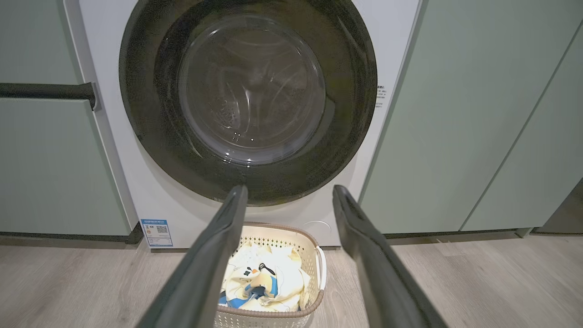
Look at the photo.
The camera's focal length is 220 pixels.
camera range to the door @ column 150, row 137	0.440 m
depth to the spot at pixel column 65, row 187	0.516 m
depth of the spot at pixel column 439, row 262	0.743 m
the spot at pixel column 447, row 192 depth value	0.658 m
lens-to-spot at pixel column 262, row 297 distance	0.471 m
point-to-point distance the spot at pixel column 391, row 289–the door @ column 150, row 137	0.496 m
